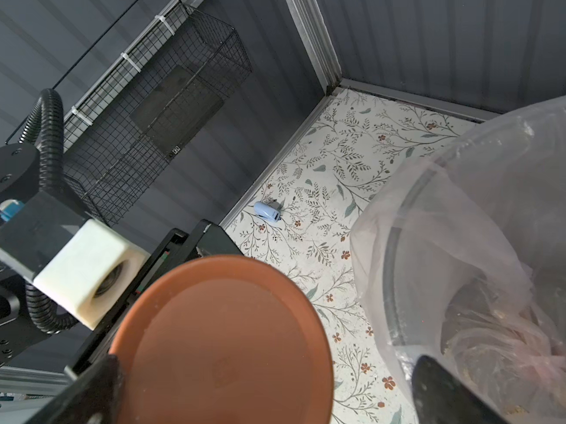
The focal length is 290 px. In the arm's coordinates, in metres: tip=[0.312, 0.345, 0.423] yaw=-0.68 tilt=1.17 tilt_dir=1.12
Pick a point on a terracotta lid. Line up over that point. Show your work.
Terracotta lid: pixel (219, 347)
Where the gripper would land: (281, 376)
Offset right in the picture ≈ -0.016 m
Offset up in the picture ≈ 0.007 m
Picture right, in the arm's axes = (cos(yaw), sin(yaw)) = (cos(-0.68), sin(-0.68)) = (0.778, -0.629)
Picture up, in the arm's axes = (-sin(yaw), cos(yaw)) = (0.629, 0.778)
Move = offset right × picture right + offset up × picture up = -0.016 × (0.778, -0.629) + 0.007 × (0.629, 0.778) = (-0.008, 0.016) m
New position = tip + move = (0.312, 0.345) + (-0.008, 0.016) = (0.304, 0.361) m
Length of the move = √((-0.008)² + 0.016²) = 0.018 m
Lined up before the move (within 0.02 m)? 0.018 < 0.02, so yes
